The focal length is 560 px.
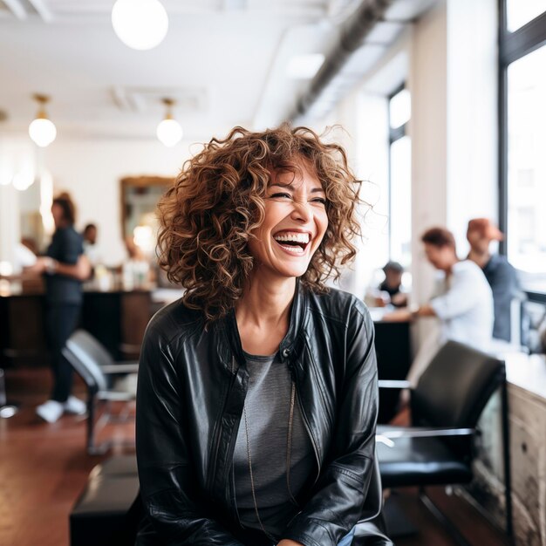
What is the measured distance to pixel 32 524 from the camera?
8.70ft

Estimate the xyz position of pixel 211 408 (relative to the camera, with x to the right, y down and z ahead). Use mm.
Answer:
(-144, 317, 1311)

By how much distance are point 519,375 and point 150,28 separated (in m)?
2.37

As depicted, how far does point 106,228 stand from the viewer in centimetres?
973

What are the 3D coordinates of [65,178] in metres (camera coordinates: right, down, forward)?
(-3.55, -1.62, 9.62)

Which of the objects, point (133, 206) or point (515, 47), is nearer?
point (515, 47)

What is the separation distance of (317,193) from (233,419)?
58 cm

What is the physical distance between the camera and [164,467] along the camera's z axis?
4.18 feet

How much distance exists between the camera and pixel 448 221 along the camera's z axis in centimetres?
409

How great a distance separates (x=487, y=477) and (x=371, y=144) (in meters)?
4.89

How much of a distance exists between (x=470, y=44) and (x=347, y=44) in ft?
3.23

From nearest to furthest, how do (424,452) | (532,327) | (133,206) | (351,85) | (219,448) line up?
(219,448)
(424,452)
(532,327)
(351,85)
(133,206)

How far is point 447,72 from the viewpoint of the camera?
4.02 meters

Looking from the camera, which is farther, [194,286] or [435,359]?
[435,359]

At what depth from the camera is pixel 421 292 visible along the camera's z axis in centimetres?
466

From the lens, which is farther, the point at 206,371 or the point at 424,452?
the point at 424,452

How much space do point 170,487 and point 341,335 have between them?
1.77 feet

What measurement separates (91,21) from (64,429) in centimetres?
314

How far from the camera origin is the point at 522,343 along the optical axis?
393cm

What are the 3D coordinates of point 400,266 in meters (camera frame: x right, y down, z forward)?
(1.23, -0.06, 5.42)

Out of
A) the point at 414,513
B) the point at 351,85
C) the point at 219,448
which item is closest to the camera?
the point at 219,448

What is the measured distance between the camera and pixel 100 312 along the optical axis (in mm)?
5414

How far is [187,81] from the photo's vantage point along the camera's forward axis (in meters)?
6.22
